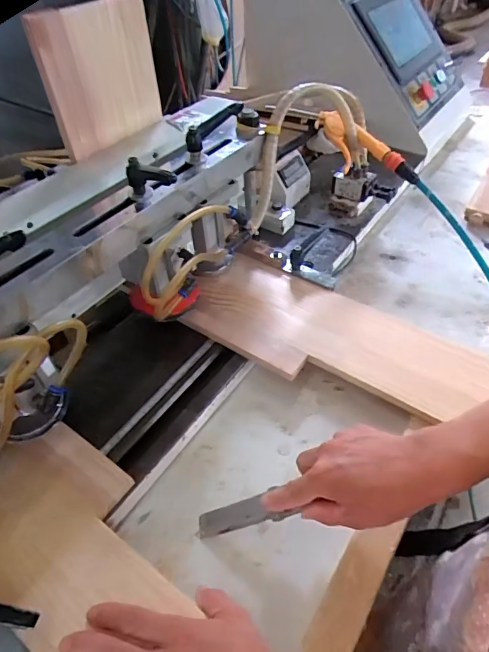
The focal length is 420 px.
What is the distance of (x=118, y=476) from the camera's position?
43.8cm

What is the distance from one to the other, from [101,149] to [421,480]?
0.521m

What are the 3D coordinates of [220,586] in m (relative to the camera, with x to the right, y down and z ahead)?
(-0.023, 0.245, 0.404)

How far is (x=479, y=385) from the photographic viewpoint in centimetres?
49.2

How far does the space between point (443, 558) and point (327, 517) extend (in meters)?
0.156

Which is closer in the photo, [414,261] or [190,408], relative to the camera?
[190,408]

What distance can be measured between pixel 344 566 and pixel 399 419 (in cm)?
19.2

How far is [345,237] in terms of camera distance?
728mm

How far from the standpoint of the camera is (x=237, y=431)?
0.517 m

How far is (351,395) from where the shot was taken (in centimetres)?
54.8

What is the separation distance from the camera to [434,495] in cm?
32.2

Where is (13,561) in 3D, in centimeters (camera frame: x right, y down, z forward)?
(-21.2, 21.6, 39.4)

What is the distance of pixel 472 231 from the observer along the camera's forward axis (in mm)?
771

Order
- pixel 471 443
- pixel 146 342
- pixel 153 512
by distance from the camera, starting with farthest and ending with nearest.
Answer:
1. pixel 146 342
2. pixel 153 512
3. pixel 471 443

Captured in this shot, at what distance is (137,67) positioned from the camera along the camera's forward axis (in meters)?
0.536

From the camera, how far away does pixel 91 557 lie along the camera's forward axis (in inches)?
15.52

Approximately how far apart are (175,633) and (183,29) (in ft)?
5.579

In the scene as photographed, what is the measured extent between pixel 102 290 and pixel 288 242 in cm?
31.8

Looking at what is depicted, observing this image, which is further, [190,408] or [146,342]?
[146,342]

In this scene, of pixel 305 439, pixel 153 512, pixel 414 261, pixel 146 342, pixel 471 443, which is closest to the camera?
pixel 471 443

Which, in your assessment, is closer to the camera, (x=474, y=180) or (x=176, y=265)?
(x=176, y=265)

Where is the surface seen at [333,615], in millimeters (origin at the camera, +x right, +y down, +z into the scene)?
(78, 253, 374)

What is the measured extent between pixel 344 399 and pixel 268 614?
0.825ft
